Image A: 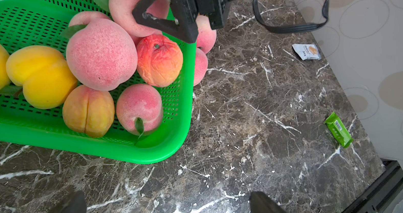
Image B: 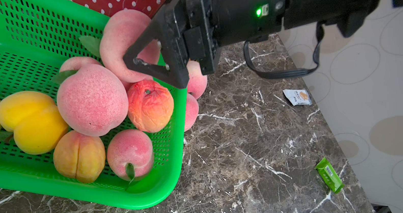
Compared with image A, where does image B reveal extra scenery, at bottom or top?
top

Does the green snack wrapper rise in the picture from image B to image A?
yes

